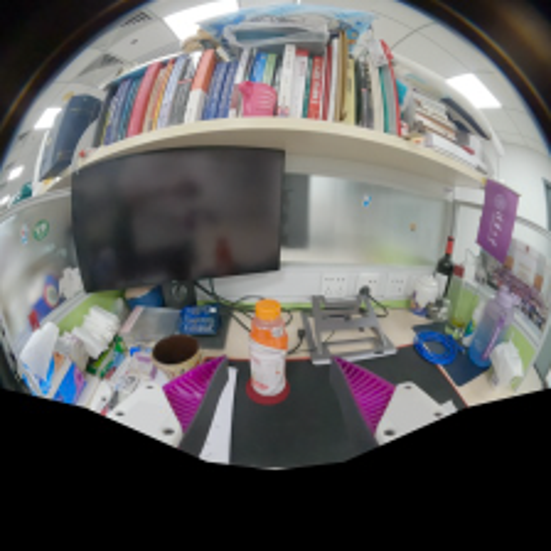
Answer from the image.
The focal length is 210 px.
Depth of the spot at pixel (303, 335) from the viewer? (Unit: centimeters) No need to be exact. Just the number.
55
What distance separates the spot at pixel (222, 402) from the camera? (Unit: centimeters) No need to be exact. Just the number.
34
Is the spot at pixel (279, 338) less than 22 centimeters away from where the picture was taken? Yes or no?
no
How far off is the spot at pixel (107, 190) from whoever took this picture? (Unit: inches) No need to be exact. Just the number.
13
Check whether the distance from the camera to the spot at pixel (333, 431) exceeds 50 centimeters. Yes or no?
no
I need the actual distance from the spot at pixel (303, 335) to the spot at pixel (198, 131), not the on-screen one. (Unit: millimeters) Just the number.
529
